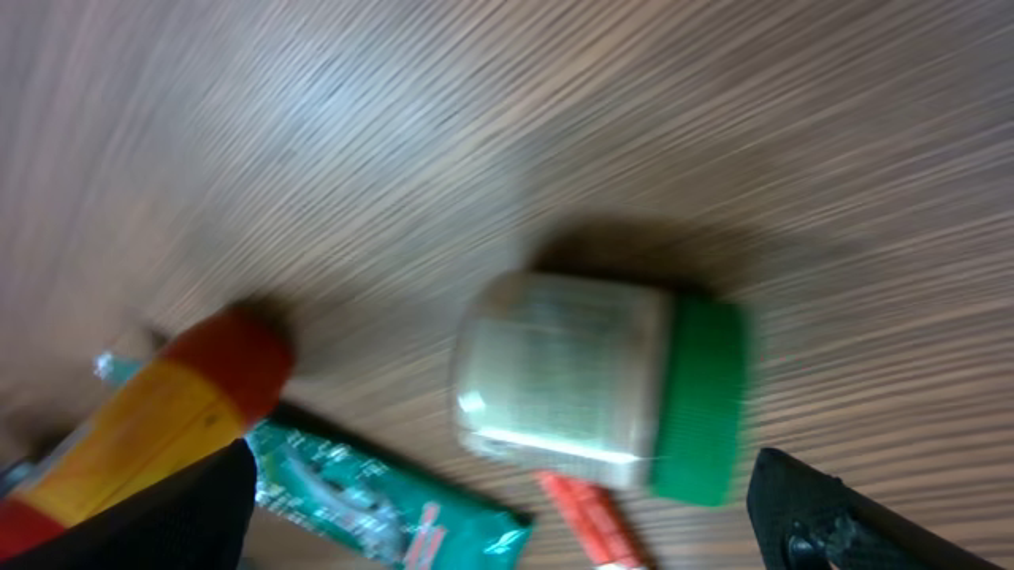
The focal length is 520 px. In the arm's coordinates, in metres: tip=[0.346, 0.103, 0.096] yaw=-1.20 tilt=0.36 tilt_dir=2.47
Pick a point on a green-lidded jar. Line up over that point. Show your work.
Green-lidded jar: at (599, 363)
Going straight down, the gripper lands at: (600, 215)
Error right in the picture ≈ 0.010 m
Error up in the picture ≈ -0.024 m
Picture right, in the arm's axes = (cos(yaw), sin(yaw)) = (cos(-1.20), sin(-1.20)) = (0.362, -0.932)
Picture up, in the arm's axes = (-sin(yaw), cos(yaw)) = (0.932, 0.362)
Move = error right × picture right + error up × picture up = 0.010 × (0.362, -0.932) + (-0.024) × (0.932, 0.362) = (-0.019, -0.018) m
Target = tip + move = (0.346, 0.103) + (-0.019, -0.018) = (0.327, 0.085) m
Length of the move = √((-0.019)² + (-0.018)²) = 0.026 m
Lined up already (within 0.02 m)? 0.026 ≥ 0.02, so no
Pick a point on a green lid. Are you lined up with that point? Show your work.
Green lid: at (705, 371)
Going straight down, the gripper lands at: (600, 215)
Error right in the picture ≈ 0.040 m
Error up in the picture ≈ -0.023 m
Picture right, in the arm's axes = (cos(yaw), sin(yaw)) = (cos(-1.20), sin(-1.20)) = (0.362, -0.932)
Picture up, in the arm's axes = (-sin(yaw), cos(yaw)) = (0.932, 0.362)
Move = error right × picture right + error up × picture up = 0.040 × (0.362, -0.932) + (-0.023) × (0.932, 0.362) = (-0.007, -0.046) m
Target = tip + move = (0.346, 0.103) + (-0.007, -0.046) = (0.339, 0.057) m
Length of the move = √((-0.007)² + (-0.046)²) = 0.047 m
Lined up (within 0.02 m)? 0.047 ≥ 0.02, so no
